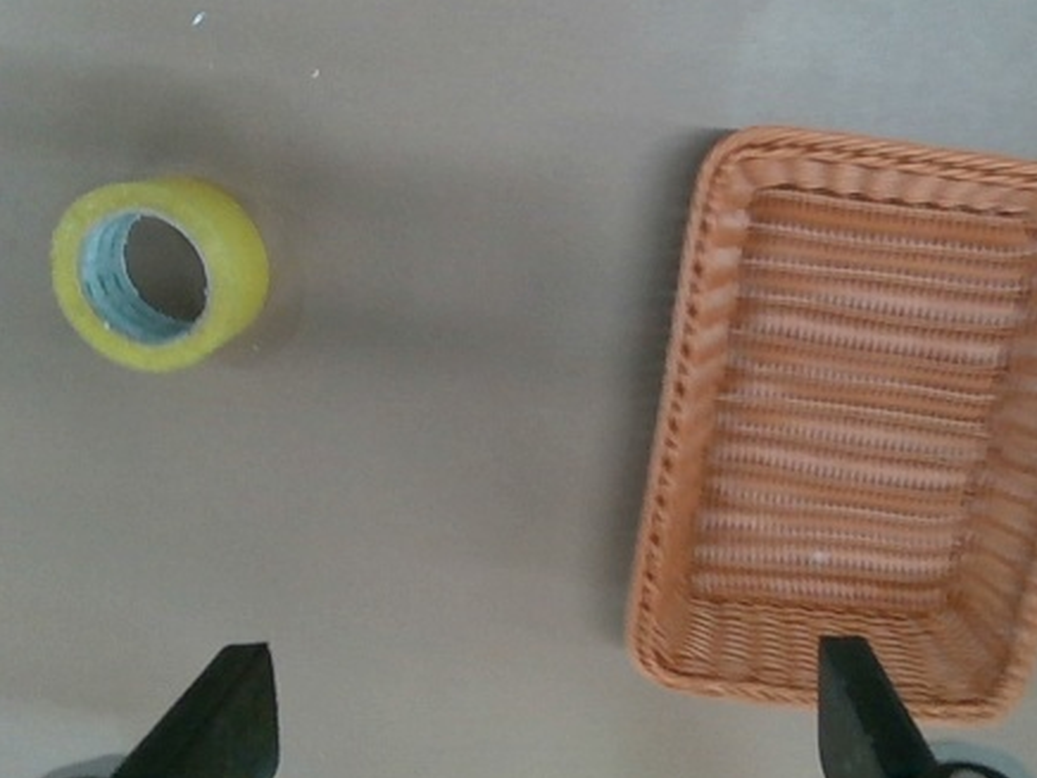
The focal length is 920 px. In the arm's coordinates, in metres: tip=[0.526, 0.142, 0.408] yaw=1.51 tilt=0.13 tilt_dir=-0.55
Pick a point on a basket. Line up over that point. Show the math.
Basket: at (902, 322)
Where the gripper would land: (625, 268)
Gap right in the image ≈ 0.166 m
Gap up in the image ≈ -0.032 m
Image right, in the arm's axes = (cos(yaw), sin(yaw)) = (cos(1.51), sin(1.51)) = (0.061, 0.998)
Image up, in the arm's axes = (-sin(yaw), cos(yaw)) = (-0.998, 0.061)
Move = gap right · image right + gap up · image up = 0.166 · (0.061, 0.998) + (-0.032) · (-0.998, 0.061) = (0.042, 0.164) m
New position = tip + move = (0.526, 0.142) + (0.042, 0.164) = (0.568, 0.306) m
Distance to move = √(0.042² + 0.164²) = 0.169 m
Lined up before the move (within 0.02 m)? 0.169 ≥ 0.02, so no
